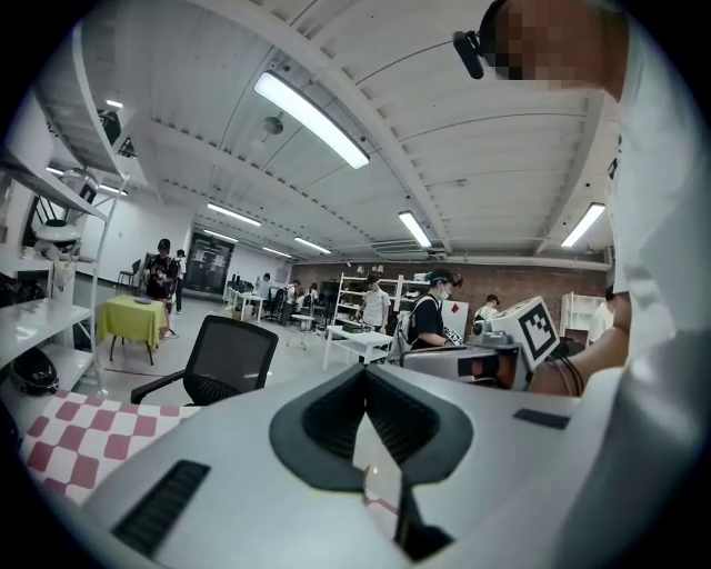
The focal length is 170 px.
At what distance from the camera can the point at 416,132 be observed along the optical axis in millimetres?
1301

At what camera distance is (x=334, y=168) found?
2.057 m

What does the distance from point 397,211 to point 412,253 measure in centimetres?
148.6

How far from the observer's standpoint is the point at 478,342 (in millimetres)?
193

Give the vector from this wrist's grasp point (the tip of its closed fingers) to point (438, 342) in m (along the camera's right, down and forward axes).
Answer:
(0.638, 0.429, 1.126)

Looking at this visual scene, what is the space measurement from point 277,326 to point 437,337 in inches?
177.51

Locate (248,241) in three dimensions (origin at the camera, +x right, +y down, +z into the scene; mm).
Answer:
(-3346, -1268, 4501)

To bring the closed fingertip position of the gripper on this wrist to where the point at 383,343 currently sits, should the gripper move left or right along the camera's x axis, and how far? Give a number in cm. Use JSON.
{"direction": "right", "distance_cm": 31.4}

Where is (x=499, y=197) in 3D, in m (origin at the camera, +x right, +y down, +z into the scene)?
(1.989, -1.215, 1.791)

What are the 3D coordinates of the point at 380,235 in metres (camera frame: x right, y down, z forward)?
(0.561, -1.212, 4.089)

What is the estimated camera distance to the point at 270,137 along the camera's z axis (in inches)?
60.14

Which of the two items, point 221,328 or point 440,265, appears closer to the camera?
point 221,328

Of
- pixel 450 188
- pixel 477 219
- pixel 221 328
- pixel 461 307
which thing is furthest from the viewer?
pixel 461 307

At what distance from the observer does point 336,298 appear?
481.0 centimetres

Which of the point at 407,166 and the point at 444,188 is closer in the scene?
the point at 407,166

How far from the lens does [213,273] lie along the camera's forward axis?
4304 mm

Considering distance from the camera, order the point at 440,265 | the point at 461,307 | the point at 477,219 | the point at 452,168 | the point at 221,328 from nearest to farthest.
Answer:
the point at 221,328 → the point at 452,168 → the point at 477,219 → the point at 461,307 → the point at 440,265

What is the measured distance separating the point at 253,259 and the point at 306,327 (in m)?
2.650

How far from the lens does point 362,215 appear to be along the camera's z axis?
3262 millimetres

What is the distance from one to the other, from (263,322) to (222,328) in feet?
14.291

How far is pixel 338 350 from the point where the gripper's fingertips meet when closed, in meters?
3.887

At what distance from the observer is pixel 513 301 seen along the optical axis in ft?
9.308

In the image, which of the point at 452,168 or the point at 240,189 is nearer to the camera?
the point at 452,168

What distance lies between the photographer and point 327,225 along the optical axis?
388.9 cm

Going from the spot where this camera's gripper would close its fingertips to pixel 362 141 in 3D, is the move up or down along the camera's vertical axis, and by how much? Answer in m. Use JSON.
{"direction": "up", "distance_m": 1.618}

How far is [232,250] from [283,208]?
2755 mm

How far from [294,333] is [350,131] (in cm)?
442.2
